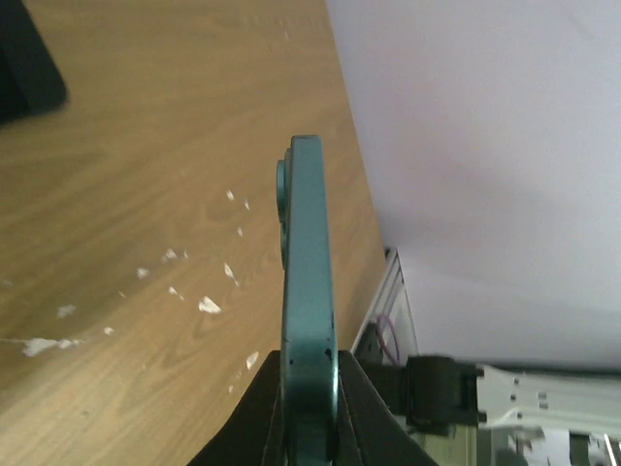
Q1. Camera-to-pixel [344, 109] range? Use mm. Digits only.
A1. 566

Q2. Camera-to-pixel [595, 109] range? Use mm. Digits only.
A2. 526

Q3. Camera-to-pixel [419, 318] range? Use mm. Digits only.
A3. 803

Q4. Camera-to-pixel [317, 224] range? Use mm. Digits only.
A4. 80

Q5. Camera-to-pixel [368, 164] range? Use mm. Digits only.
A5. 676

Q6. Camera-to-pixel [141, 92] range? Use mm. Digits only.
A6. 241

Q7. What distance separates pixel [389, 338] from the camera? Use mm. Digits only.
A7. 648

